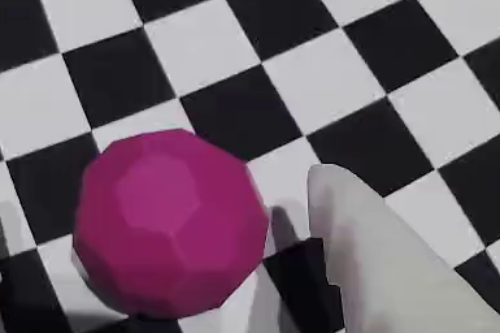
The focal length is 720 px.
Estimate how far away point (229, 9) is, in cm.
16.4
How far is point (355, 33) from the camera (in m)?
0.160
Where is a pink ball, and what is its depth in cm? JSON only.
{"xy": [172, 224], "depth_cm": 10.6}
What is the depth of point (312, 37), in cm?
16.0
